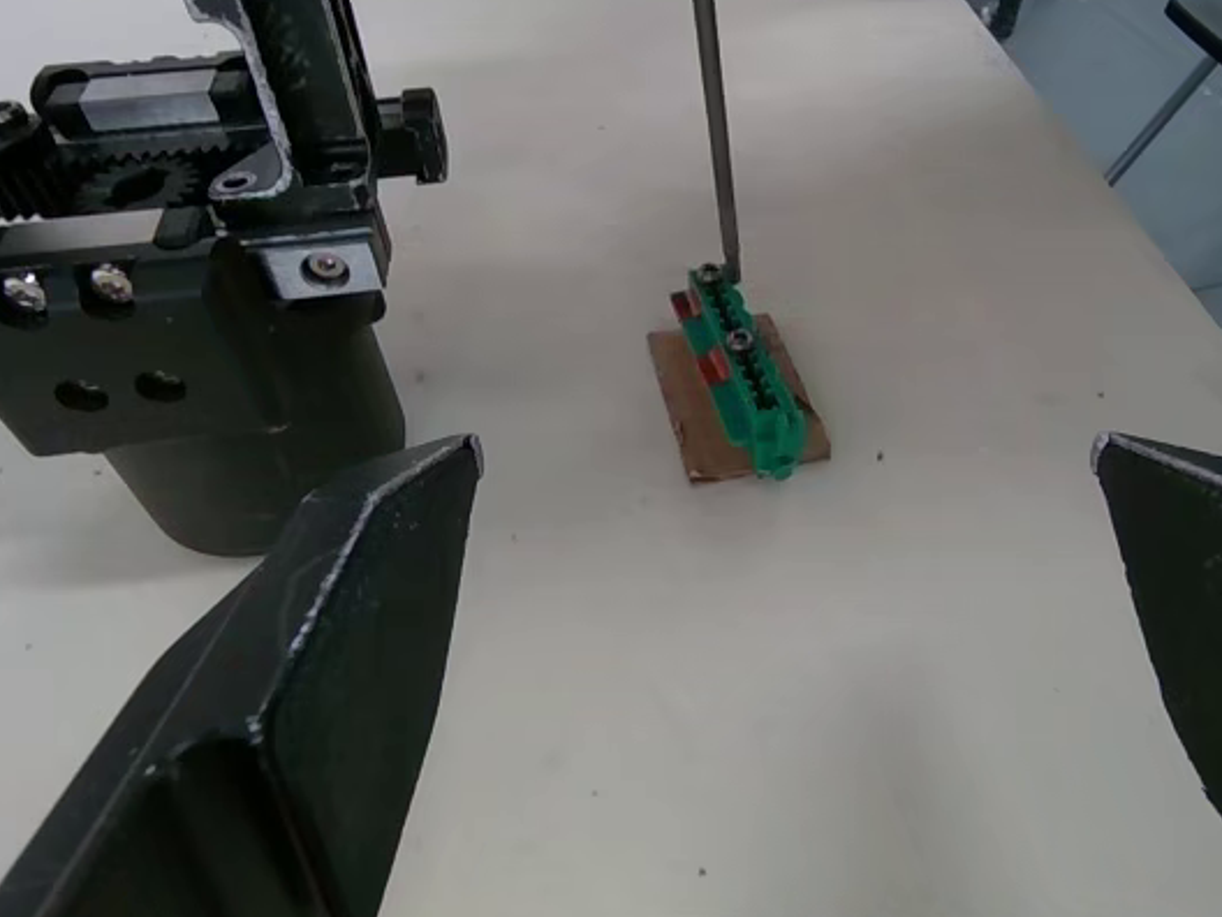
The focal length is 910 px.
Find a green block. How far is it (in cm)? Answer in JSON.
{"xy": [762, 420], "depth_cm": 16.1}
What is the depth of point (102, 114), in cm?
13.4
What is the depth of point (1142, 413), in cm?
18.0
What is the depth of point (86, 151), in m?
0.134
